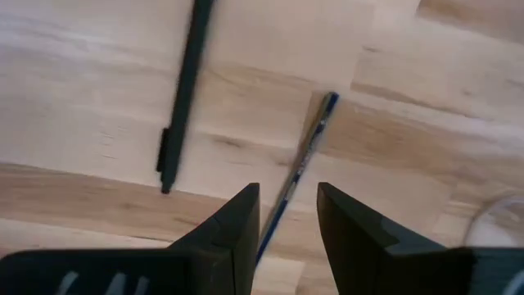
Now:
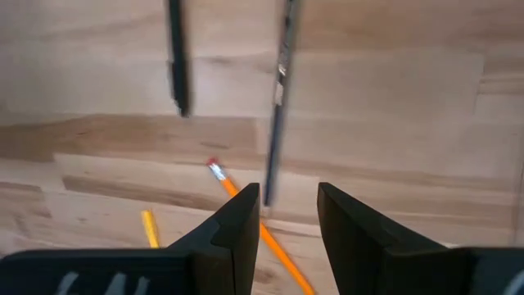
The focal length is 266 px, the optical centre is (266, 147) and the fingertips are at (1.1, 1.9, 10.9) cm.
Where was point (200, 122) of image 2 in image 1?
[182, 198]
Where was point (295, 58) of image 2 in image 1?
[312, 159]
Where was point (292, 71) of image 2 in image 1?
[305, 170]
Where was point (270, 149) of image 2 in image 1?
[268, 232]
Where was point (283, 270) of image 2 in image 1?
out of view
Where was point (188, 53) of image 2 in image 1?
[191, 124]
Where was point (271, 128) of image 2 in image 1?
[271, 216]
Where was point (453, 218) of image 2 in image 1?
out of view
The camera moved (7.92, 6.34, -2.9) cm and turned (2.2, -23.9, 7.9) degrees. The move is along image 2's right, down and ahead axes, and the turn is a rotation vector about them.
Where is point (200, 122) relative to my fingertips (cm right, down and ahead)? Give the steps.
Same point in image 1: (182, 198)
Lens distortion: small
With the camera's turn undone = (182, 198) rotated by (-2.2, 23.9, -7.9) degrees = (303, 210)
Disparity in x = 303 - 200 = 103 px
Pixels from centre = 303 - 266 = 37 px
Depth = (focal length · move right - pixels from centre · move ahead) / disparity = (266 · 7.92 - 37 · (-2.9)) / 103 = (2106.72 - (-107.3)) / 103 = 2214.02 / 103 = 21.5 cm
Right of the camera = (x - centre x) · depth / focal length = (200 - 266) · 21.5 / 266 = -5.3 cm
Down from the camera = (y - centre y) · depth / focal length = (122 - 147) · 21.5 / 266 = -2.0 cm
From the fingertips = (right, down, depth) - fingertips = (-5.3, -2.0, 21.5) - (1.1, 1.9, 10.9) = (-6.4, -3.9, 10.6) cm
Between the fingers? no
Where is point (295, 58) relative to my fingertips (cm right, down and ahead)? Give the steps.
Same point in image 1: (312, 159)
Lens distortion: small
With the camera's turn undone = (312, 159) rotated by (-2.2, 23.9, -7.9) degrees = (446, 156)
Disparity in x = 446 - 295 = 151 px
Pixels from centre = 446 - 266 = 180 px
Depth = (focal length · move right - pixels from centre · move ahead) / disparity = (266 · 7.92 - 180 · (-2.9)) / 151 = (2106.72 - (-522)) / 151 = 2628.72 / 151 = 17.4 cm
Right of the camera = (x - centre x) · depth / focal length = (295 - 266) · 17.4 / 266 = 1.9 cm
Down from the camera = (y - centre y) · depth / focal length = (58 - 147) · 17.4 / 266 = -5.8 cm
From the fingertips = (right, down, depth) - fingertips = (1.9, -5.8, 17.4) - (1.1, 1.9, 10.9) = (0.8, -7.7, 6.5) cm
Between the fingers? no
